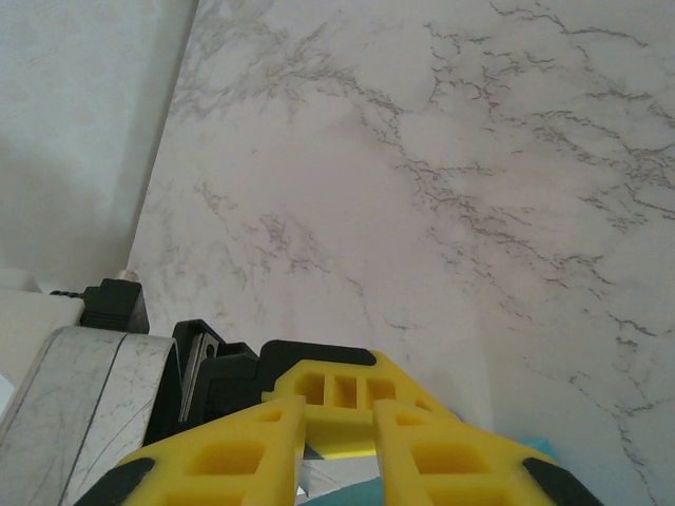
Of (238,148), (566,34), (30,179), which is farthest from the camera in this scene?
(30,179)

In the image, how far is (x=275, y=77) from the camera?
1.188 ft

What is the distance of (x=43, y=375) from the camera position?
2.99 inches

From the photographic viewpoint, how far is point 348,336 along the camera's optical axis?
254 millimetres

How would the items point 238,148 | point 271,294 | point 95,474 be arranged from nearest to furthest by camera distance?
point 95,474, point 271,294, point 238,148

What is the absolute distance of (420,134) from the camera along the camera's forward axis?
240 millimetres

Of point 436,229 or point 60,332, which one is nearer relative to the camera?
point 60,332

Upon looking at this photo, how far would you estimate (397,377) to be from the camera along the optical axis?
14.1 cm

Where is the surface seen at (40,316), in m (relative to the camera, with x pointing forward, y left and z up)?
(0.088, 0.063, -0.013)

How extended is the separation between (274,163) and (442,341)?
0.678 ft

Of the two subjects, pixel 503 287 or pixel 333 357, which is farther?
pixel 503 287

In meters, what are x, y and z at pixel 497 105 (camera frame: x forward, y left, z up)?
(0.208, -0.081, 0.076)

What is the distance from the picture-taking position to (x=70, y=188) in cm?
55.3

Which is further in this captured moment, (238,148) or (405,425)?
(238,148)

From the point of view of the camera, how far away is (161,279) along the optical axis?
46.6cm

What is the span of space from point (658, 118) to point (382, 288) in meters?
0.147

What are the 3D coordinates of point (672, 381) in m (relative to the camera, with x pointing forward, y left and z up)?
(0.144, -0.117, -0.044)

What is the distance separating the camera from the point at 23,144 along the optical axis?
0.508 metres

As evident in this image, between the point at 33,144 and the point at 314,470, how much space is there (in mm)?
524

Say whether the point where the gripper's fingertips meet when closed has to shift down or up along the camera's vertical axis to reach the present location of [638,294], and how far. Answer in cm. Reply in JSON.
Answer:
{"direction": "up", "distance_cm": 2.2}

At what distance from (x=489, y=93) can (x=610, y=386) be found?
14.7cm

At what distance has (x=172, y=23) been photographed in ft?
1.906

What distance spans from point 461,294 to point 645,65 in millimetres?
121

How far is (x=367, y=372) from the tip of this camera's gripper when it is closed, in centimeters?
4.9

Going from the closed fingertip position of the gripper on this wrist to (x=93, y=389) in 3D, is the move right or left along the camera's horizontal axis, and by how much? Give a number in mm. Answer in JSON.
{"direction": "left", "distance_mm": 45}

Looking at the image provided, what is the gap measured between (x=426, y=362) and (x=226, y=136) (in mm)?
306

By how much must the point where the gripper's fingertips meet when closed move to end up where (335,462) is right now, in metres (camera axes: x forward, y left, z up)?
(0.152, 0.001, -0.086)
